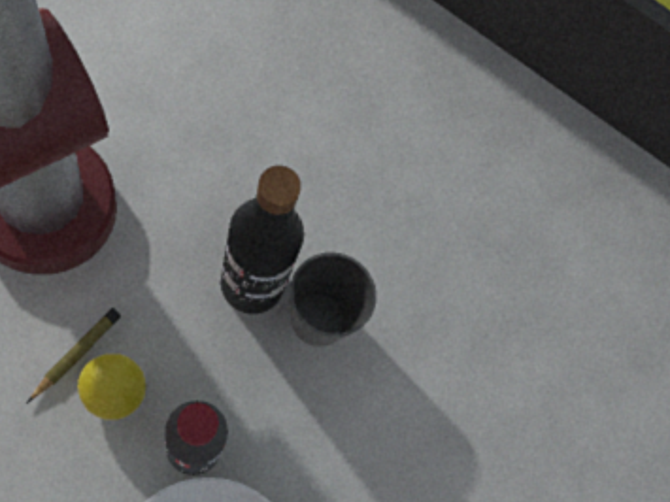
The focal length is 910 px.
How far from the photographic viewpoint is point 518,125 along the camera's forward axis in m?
0.953

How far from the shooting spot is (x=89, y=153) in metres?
0.826

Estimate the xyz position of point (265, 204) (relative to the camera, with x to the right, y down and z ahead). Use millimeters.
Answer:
(-49, -32, 636)

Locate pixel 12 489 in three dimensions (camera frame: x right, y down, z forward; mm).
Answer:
(-273, 201, 752)

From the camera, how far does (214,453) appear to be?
0.690 meters

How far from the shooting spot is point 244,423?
80.4 cm

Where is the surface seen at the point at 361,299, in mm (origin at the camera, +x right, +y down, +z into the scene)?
(23, 43, 803)

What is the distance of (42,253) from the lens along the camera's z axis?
788 mm

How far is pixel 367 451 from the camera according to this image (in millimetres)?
814

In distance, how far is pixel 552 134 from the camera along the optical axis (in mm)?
956

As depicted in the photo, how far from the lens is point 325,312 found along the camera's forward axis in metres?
0.847

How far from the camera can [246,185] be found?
0.879m
